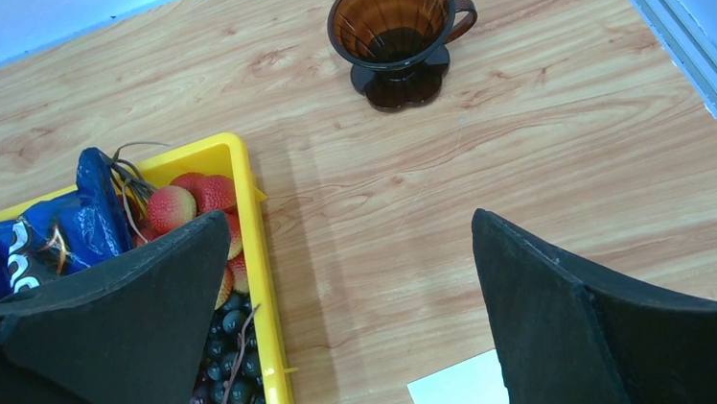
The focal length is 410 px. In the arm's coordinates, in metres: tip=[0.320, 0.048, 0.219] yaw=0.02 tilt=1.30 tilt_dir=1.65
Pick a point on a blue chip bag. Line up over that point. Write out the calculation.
Blue chip bag: pixel (68, 233)
Going straight down, the gripper lands at: (401, 295)
Error right in the picture ≈ -0.243 m
Error up in the picture ≈ 0.041 m
Picture right, in the arm's axes = (cos(yaw), sin(yaw)) = (cos(0.02), sin(0.02)) = (1.000, 0.020)
Picture up, in the arm's axes = (-sin(yaw), cos(yaw)) = (-0.020, 1.000)
Move = error right · picture right + error up · picture up = -0.243 · (1.000, 0.020) + 0.041 · (-0.020, 1.000) = (-0.244, 0.036) m
Goal = tip + move = (0.320, 0.048) + (-0.244, 0.036) = (0.076, 0.084) m
Length of the move = √((-0.244)² + 0.036²) = 0.247 m
Lined up to begin with (within 0.02 m)? 0.247 ≥ 0.02, so no
